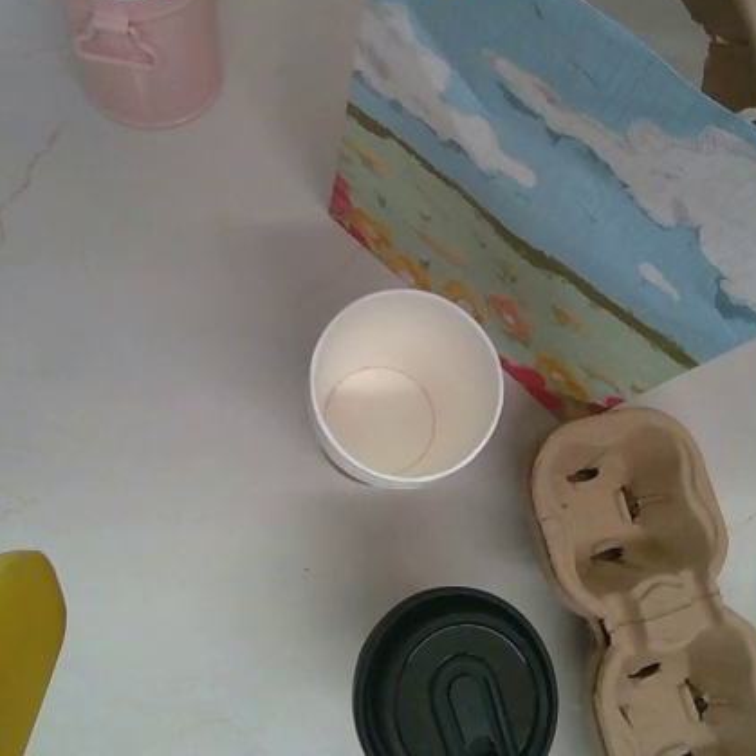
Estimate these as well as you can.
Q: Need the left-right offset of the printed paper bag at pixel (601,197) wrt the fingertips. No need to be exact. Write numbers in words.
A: Right: three inches.
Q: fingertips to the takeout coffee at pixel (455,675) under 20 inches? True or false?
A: True.
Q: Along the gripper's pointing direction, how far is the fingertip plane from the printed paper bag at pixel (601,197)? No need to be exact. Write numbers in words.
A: Eight inches.
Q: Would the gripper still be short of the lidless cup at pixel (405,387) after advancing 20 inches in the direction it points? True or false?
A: False.
